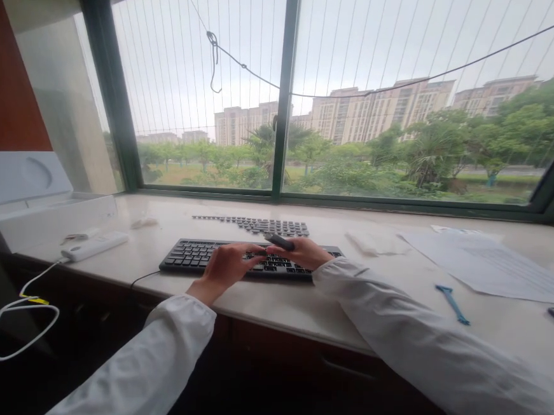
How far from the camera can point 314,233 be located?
67.8 centimetres

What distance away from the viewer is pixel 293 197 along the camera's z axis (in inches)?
39.58

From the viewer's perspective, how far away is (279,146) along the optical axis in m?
0.914

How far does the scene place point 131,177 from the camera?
3.562 feet

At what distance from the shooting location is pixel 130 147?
1.005m

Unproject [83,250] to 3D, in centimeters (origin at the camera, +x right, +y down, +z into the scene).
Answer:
(-50.2, 15.2, 42.0)

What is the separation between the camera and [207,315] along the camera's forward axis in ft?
0.916

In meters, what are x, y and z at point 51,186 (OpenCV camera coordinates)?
(-0.874, -0.108, 0.590)

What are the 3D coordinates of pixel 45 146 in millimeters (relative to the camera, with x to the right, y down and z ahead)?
(-909, -320, 584)

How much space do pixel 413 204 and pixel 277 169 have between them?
0.630 m

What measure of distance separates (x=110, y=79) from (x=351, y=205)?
57.58 inches

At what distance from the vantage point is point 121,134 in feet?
3.168

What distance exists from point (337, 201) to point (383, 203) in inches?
7.74

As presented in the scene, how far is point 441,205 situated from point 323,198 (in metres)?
0.465

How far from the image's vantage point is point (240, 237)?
1.984ft

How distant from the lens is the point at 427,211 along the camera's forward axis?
3.315ft
